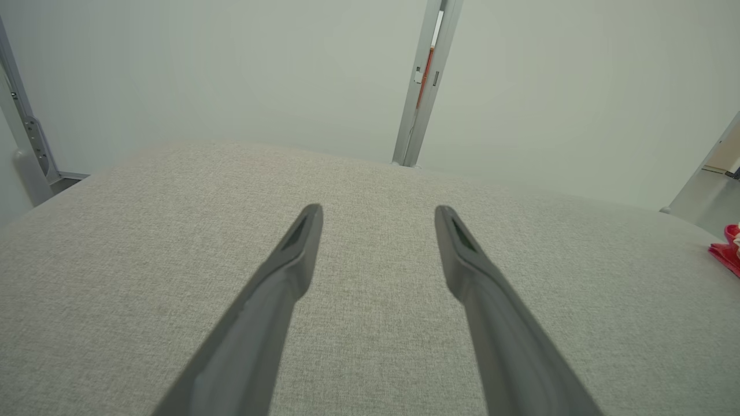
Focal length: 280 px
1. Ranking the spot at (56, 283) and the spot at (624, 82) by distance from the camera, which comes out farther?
The spot at (624, 82)
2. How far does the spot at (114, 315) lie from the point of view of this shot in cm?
18.6 centimetres
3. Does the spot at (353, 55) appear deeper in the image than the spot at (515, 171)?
No
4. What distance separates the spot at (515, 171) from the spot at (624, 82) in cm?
36.1 centimetres
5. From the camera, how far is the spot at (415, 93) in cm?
73.0 centimetres
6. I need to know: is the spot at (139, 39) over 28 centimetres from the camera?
Yes
